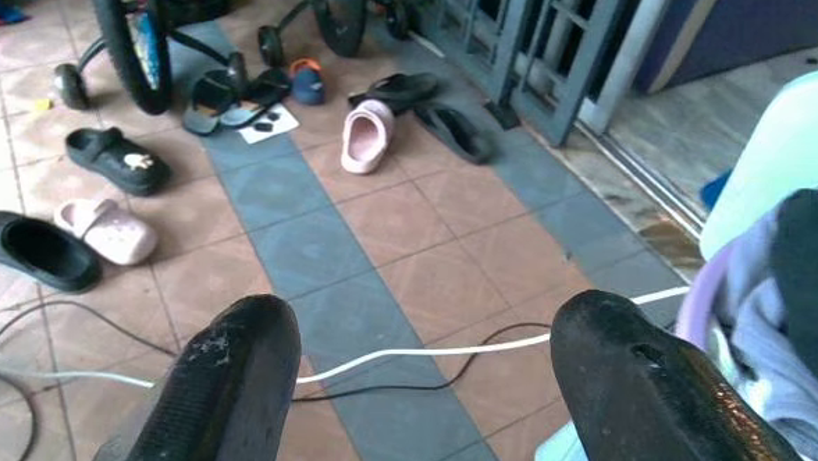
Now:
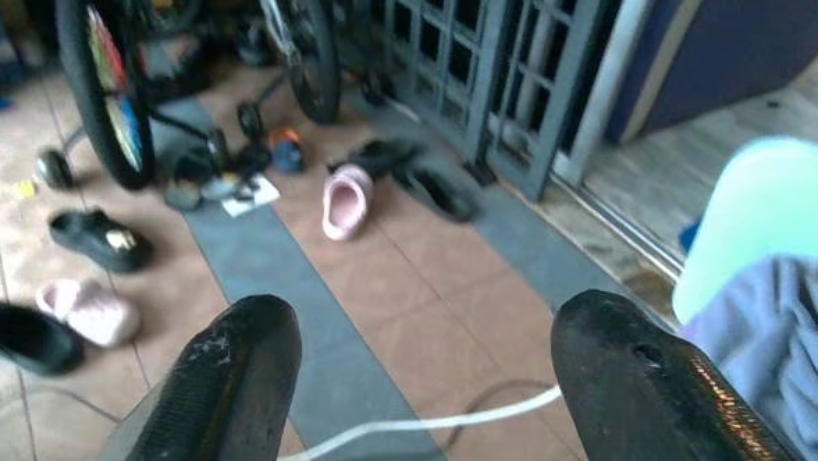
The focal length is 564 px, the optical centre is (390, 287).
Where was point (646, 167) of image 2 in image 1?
[673, 119]
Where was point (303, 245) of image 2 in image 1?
[321, 177]
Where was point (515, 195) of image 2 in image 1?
[537, 139]
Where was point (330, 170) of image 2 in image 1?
[351, 103]
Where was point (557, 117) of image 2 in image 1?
[587, 61]
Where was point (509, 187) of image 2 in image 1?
[532, 130]
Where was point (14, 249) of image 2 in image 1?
[31, 165]
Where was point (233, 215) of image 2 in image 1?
[250, 143]
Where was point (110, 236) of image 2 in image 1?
[128, 157]
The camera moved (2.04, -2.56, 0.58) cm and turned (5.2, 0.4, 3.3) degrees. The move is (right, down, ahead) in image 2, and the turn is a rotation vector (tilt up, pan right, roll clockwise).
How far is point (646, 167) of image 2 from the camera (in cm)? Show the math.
In image 1: (673, 119)
Lens distortion: small
With the camera's turn undone = (673, 119) rotated by (-5.2, -0.4, -3.3) degrees = (653, 159)
Disparity in y = 159 - 167 = -8 px, too small to triangulate
Estimated depth ≈ 131.7 cm
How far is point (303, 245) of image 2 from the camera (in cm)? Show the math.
In image 1: (321, 177)
Lens distortion: small
With the camera's turn undone = (321, 177) rotated by (-5.2, -0.4, -3.3) degrees = (313, 233)
Disparity in y = 233 - 245 = -12 px
Pixels from centre = 233 - 287 = -54 px
Depth = (focal length × move down - pixels from centre × move ahead) / disparity = (564 × (-2.56) - (-54) × 0.58) / (-12) = (-1443.84 - (-31.32)) / (-12) = -1412.52 / (-12) = 117.7 cm
